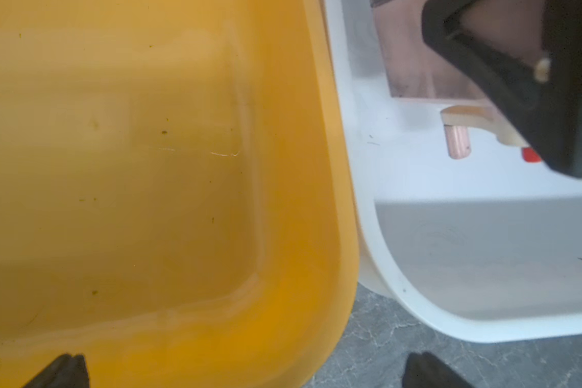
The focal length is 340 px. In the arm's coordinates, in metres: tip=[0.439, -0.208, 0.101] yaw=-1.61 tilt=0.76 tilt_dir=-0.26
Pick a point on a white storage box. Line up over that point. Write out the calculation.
White storage box: pixel (510, 250)
Where the gripper would land: (209, 325)
Error right in the image: about 0.197 m
Error up in the image: about 0.037 m
Image right, in the arm's axes = (cos(yaw), sin(yaw)) = (cos(-1.61), sin(-1.61)) = (-0.039, -0.999)
Image up, in the arm's axes = (-sin(yaw), cos(yaw)) = (0.999, -0.039)
Move = error right * image right + error up * image up = 0.197 * (-0.039, -0.999) + 0.037 * (0.999, -0.039) = (0.029, -0.198) m
Target = tip + move = (0.439, -0.208) + (0.029, -0.198) = (0.468, -0.406) m
Length of the move = sqrt(0.029^2 + (-0.198)^2) = 0.200 m
Lined up already (within 0.02 m)? 0.200 >= 0.02, so no
